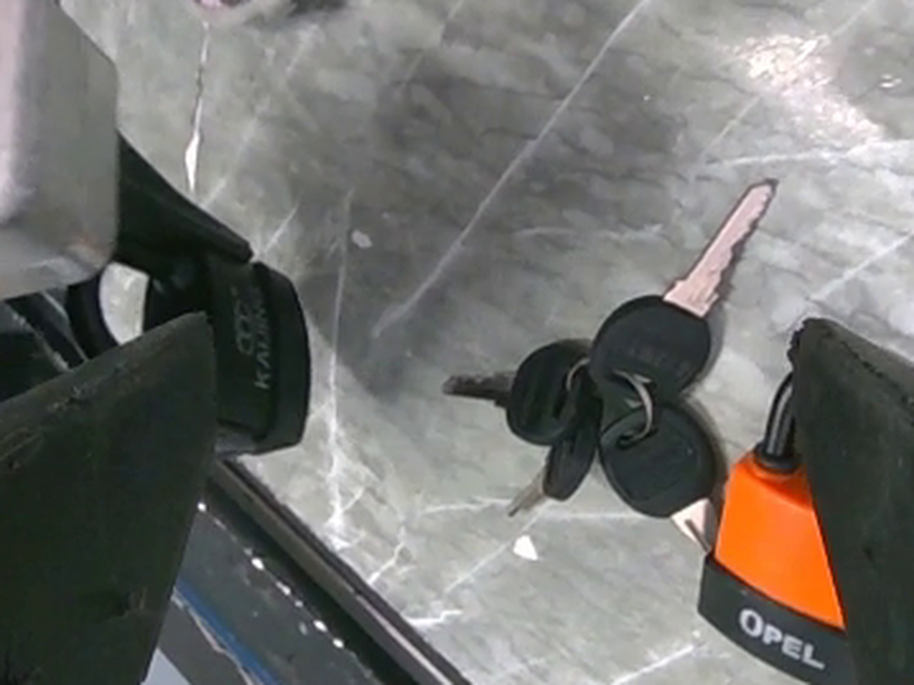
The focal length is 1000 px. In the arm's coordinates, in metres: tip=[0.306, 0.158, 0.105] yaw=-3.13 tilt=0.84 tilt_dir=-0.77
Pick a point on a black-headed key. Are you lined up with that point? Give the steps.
Black-headed key: at (660, 454)
Spot straight below the gripper: (784, 191)
Gap right in the picture: about -0.022 m
Gap up in the picture: about -0.070 m
Picture right, in the arm's axes = (cos(yaw), sin(yaw)) = (cos(-3.13), sin(-3.13)) = (-1.000, -0.012)
Picture up, in the arm's axes = (-sin(yaw), cos(yaw)) = (0.012, -1.000)
Move = gap right * picture right + gap up * picture up = -0.022 * (-1.000, -0.012) + (-0.070) * (0.012, -1.000) = (0.021, 0.070) m
Target = tip + move = (0.306, 0.158) + (0.021, 0.070) = (0.327, 0.228) m
Length of the move = sqrt(0.021^2 + 0.070^2) = 0.073 m
Lined up (within 0.02 m)? 0.073 >= 0.02, so no
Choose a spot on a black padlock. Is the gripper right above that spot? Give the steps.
Black padlock: at (248, 301)
Spot straight below the gripper: (784, 191)
Gap right in the picture: about -0.145 m
Gap up in the picture: about -0.052 m
Picture right, in the arm's axes = (cos(yaw), sin(yaw)) = (cos(-3.13), sin(-3.13)) = (-1.000, -0.012)
Picture up, in the arm's axes = (-sin(yaw), cos(yaw)) = (0.012, -1.000)
Move = gap right * picture right + gap up * picture up = -0.145 * (-1.000, -0.012) + (-0.052) * (0.012, -1.000) = (0.144, 0.054) m
Target = tip + move = (0.306, 0.158) + (0.144, 0.054) = (0.450, 0.212) m
Length of the move = sqrt(0.144^2 + 0.054^2) = 0.154 m
Lined up (within 0.02 m)? 0.154 >= 0.02, so no
